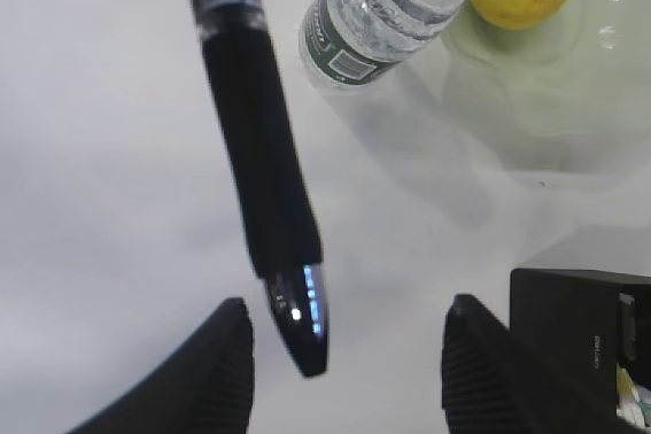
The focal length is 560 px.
Based on this wrist cam shot, is the pen holder seen at (613, 325) left of where the TCP is now?
=> no
Determine the vertical component, in the gripper camera image, of the pen holder seen at (613, 325)'s offset from the gripper's pointing line. (in centimeters) Tell me briefly.
=> 11.5 cm down relative to the gripper axis.
